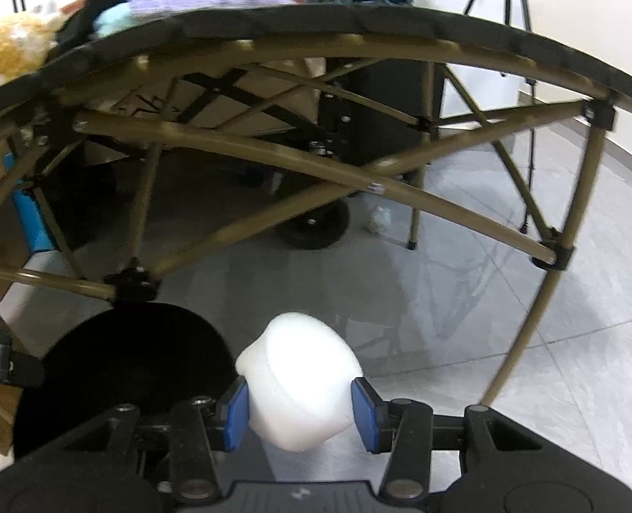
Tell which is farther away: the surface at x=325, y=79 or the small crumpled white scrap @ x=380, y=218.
The small crumpled white scrap @ x=380, y=218.

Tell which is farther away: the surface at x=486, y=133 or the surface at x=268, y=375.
The surface at x=486, y=133.

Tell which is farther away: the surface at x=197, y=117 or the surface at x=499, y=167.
The surface at x=499, y=167.

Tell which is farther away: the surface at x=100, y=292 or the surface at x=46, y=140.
The surface at x=100, y=292.

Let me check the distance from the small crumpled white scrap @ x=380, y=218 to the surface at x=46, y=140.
72.0 cm.

